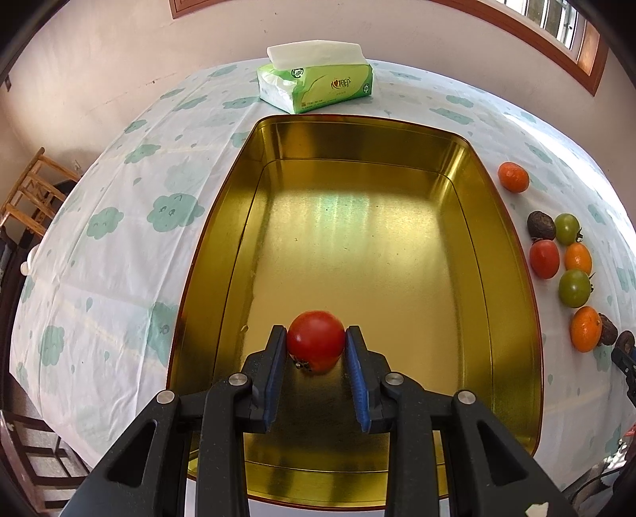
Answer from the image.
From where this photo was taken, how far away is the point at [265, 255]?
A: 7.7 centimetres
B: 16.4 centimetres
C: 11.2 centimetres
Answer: B: 16.4 centimetres
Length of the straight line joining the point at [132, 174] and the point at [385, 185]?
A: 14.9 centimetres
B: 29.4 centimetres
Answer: B: 29.4 centimetres
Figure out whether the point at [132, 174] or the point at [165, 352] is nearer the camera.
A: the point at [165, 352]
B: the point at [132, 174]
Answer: A: the point at [165, 352]
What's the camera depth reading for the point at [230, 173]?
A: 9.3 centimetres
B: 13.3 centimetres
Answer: B: 13.3 centimetres
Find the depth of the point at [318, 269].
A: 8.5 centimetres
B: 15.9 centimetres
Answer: B: 15.9 centimetres
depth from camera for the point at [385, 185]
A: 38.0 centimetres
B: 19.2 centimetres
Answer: B: 19.2 centimetres
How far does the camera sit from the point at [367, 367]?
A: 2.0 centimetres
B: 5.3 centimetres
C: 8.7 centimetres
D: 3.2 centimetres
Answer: C: 8.7 centimetres
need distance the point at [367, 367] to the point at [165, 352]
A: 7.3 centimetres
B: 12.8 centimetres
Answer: B: 12.8 centimetres
